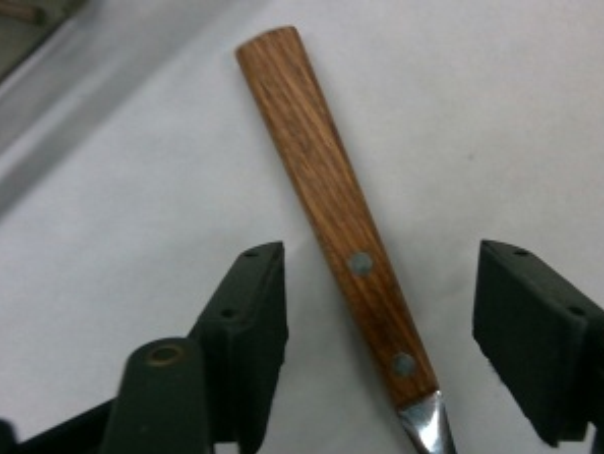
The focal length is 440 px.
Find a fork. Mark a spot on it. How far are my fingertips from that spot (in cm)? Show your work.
Where the fingertips would meet: pixel (383, 273), depth ≈ 11.4 cm
Fork: pixel (342, 216), depth ≈ 10.8 cm
Ahead = object depth - fingertip depth = 10.8 - 11.4 = -0.6 cm
Right of the fingertips ≈ -1.0 cm
Down from the fingertips ≈ -1.4 cm
Distance = √(ahead² + right² + down²) = √((-0.6)² + (-1.0)² + (-1.4)²) = 1.8 cm
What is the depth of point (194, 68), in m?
0.116
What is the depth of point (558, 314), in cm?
6.9
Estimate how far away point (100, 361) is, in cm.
11.8
